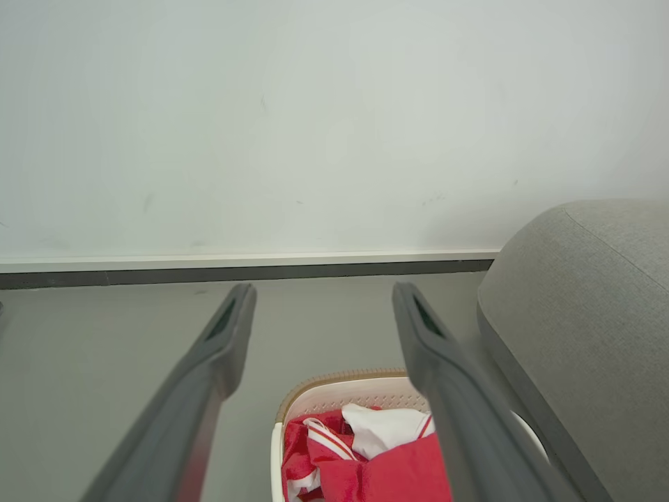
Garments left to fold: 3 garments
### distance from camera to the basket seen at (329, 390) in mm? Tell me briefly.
About 442 mm.

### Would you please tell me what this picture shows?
Two gripper fingers reach over a pale basket holding red and white fabric, with a grey floor, a white wall and a grey upholstered piece of furniture around it.

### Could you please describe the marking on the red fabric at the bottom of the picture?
The red fabric has white stripes on it.

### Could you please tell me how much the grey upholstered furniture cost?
Sorry, the photo can't tell me that.

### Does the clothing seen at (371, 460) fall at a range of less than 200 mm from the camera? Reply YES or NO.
NO

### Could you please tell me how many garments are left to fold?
There are 3 garments left to fold.

